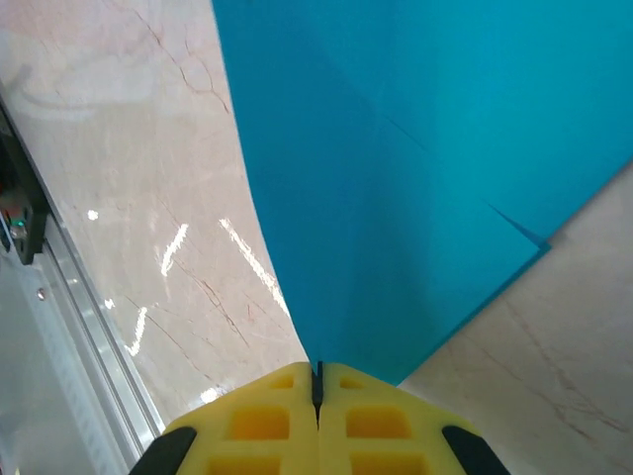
closest to cam between the surface at (228, 309) and the surface at (545, 368)?
[1] the surface at (228, 309)
[2] the surface at (545, 368)
[2] the surface at (545, 368)
Guess how far the surface at (287, 210) is from the lens.
[1] 11.7 centimeters
[2] 24.1 centimeters
[1] 11.7 centimeters
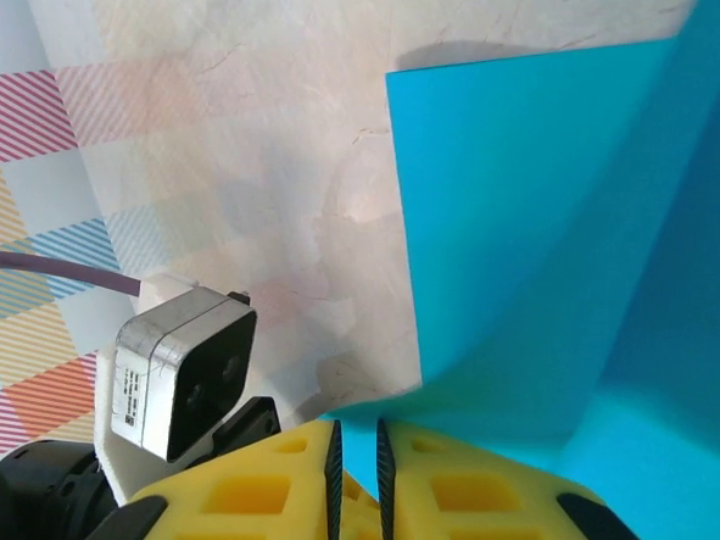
closest to cam between the surface at (262, 412) and the surface at (709, 104)?
[1] the surface at (709, 104)
[2] the surface at (262, 412)
[1] the surface at (709, 104)
Guess how far the surface at (481, 496) is from the lens.
[1] 21.1 centimeters
[2] 14.7 centimeters
[3] 10.3 centimeters
[4] 7.2 centimeters
[4] 7.2 centimeters
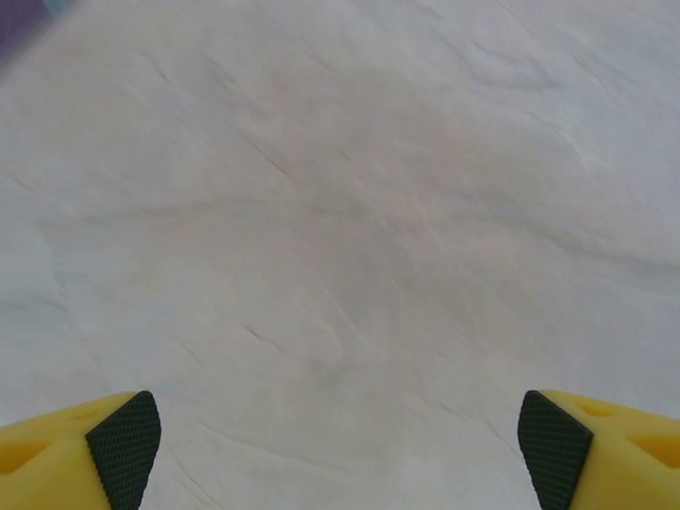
closest to cam between the surface at (615, 380) and the surface at (188, 26)?
[1] the surface at (615, 380)
[2] the surface at (188, 26)
[1] the surface at (615, 380)
Guess how far the surface at (415, 45) is from the lens.
[1] 114.9 centimeters
[2] 58.5 centimeters
[3] 29.8 centimeters
[3] 29.8 centimeters
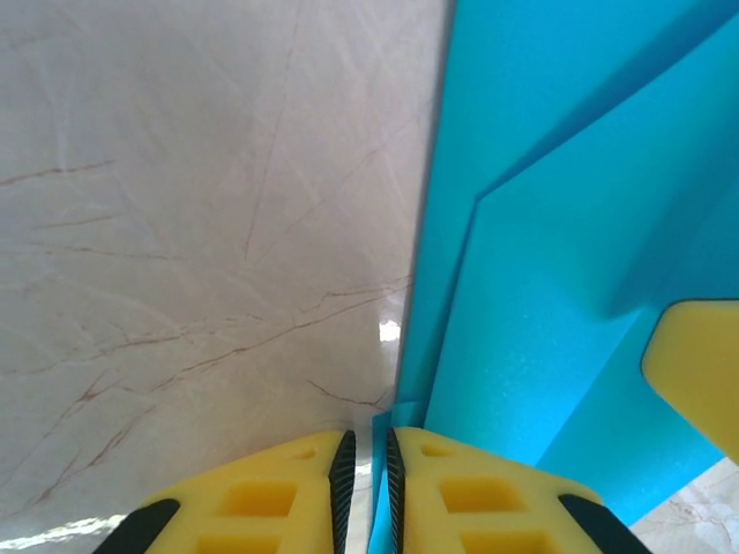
closest to cam between the surface at (335, 81) and the surface at (561, 444)?
[1] the surface at (335, 81)
[2] the surface at (561, 444)
[1] the surface at (335, 81)
Guess how far the surface at (522, 180) is from the lens.
[1] 2.0 centimeters
[2] 4.0 centimeters
[3] 8.0 centimeters
[4] 15.8 centimeters
[3] 8.0 centimeters
